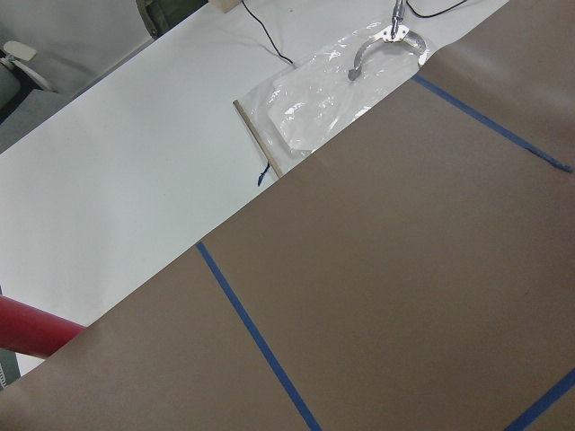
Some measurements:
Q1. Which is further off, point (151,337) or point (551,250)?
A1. point (151,337)

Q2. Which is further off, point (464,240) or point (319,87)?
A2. point (319,87)

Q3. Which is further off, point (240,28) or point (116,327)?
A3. point (240,28)

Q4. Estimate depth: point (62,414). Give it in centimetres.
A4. 53.3

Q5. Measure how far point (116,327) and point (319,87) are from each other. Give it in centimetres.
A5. 55.5

